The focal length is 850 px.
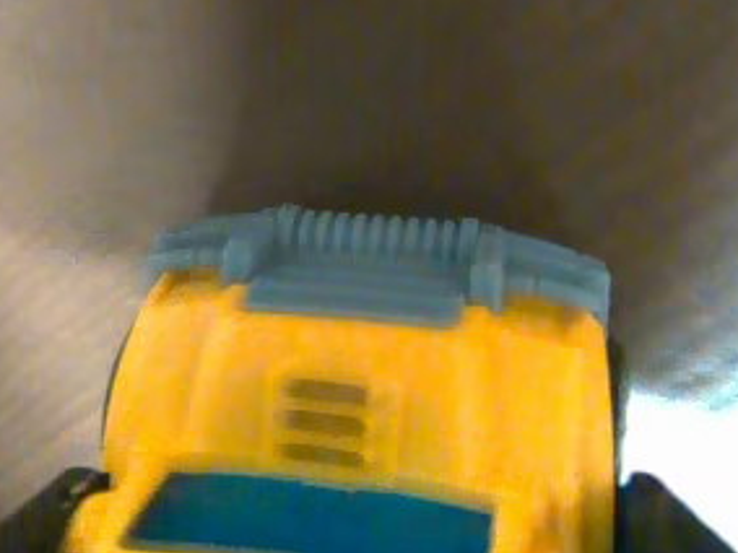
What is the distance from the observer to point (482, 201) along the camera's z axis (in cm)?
12.3

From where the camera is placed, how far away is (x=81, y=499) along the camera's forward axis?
0.083 m

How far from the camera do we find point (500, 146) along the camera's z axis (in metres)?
0.120

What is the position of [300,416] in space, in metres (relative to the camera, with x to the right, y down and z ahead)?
(-0.007, 0.013, 0.082)

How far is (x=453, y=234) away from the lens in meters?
0.095

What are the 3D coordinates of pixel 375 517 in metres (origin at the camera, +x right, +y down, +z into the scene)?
(0.001, 0.022, 0.079)

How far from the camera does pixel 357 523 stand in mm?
79

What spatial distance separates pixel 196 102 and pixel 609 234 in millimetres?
66

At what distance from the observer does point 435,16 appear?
118 millimetres

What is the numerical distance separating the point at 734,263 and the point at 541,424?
0.049 m

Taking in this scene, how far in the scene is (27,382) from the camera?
0.503ft

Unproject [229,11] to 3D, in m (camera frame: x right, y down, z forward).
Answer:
(-0.021, -0.040, 0.126)

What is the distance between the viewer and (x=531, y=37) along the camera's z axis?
0.116 m

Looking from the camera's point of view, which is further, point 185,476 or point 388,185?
point 388,185

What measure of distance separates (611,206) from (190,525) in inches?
2.83

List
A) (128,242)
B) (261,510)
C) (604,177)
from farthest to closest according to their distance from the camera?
(128,242) > (604,177) > (261,510)

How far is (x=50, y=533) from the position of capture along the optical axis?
7.6 centimetres

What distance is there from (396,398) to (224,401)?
0.66 inches

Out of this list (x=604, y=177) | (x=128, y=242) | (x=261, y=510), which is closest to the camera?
(x=261, y=510)

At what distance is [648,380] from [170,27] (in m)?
0.090

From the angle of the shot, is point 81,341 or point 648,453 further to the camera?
point 81,341

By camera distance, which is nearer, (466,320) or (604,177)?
(466,320)
